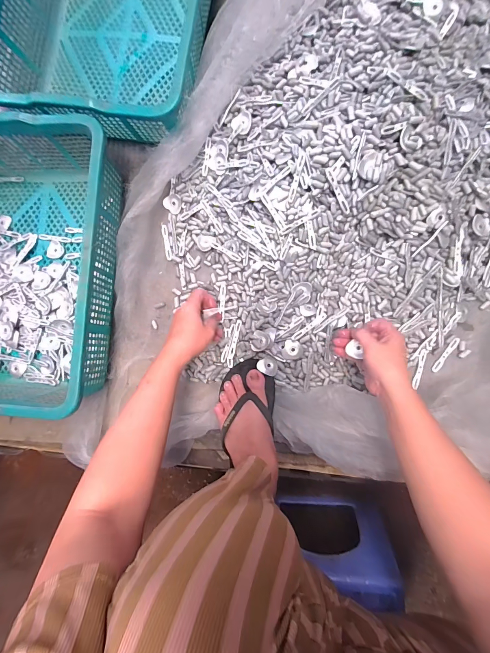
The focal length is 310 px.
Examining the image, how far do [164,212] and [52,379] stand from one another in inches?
15.01

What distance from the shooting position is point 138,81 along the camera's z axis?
606mm

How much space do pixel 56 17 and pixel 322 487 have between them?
1.136 metres

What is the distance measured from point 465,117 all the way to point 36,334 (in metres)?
0.797

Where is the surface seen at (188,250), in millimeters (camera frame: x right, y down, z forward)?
(-106, -142, 580)

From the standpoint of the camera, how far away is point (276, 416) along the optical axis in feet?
1.749

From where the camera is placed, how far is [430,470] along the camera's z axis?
321mm

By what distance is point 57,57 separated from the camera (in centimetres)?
62.8

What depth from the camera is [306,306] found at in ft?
1.749

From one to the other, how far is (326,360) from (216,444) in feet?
0.803

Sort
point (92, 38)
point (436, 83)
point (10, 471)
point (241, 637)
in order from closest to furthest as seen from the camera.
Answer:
point (241, 637) → point (436, 83) → point (92, 38) → point (10, 471)

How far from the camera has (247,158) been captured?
516 millimetres

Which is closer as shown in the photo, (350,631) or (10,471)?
(350,631)

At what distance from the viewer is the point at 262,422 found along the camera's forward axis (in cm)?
49.7

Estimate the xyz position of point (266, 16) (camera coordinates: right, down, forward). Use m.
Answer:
(0.038, -0.544, 0.543)

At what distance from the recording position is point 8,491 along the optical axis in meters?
0.750

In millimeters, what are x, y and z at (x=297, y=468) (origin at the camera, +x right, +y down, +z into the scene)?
(92, 248, 539)

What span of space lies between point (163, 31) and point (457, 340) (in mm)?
790

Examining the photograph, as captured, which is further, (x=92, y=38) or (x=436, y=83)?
(x=92, y=38)

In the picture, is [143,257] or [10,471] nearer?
[143,257]

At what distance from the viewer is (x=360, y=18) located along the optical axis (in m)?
0.463

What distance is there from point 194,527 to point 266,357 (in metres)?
0.320

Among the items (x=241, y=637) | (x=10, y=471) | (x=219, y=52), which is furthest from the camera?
(x=10, y=471)
